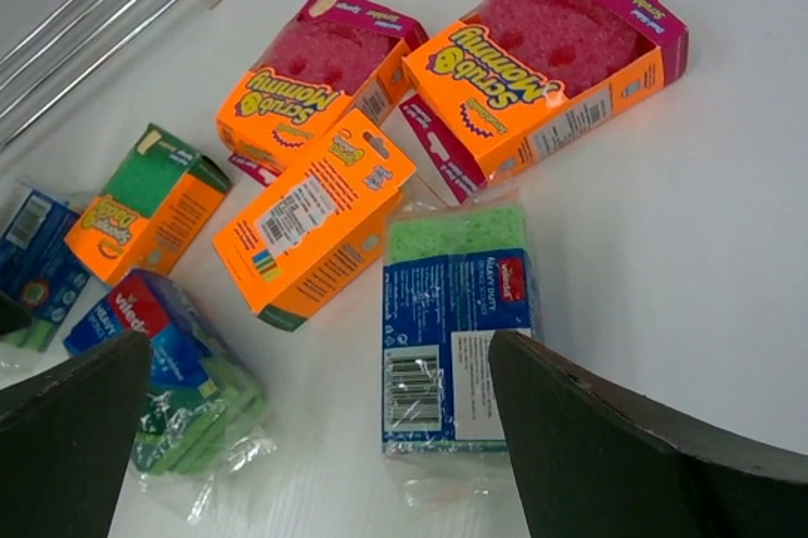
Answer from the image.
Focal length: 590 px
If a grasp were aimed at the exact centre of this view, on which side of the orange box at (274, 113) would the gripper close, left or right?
Right
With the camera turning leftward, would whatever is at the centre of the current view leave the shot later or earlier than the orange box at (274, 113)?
Earlier
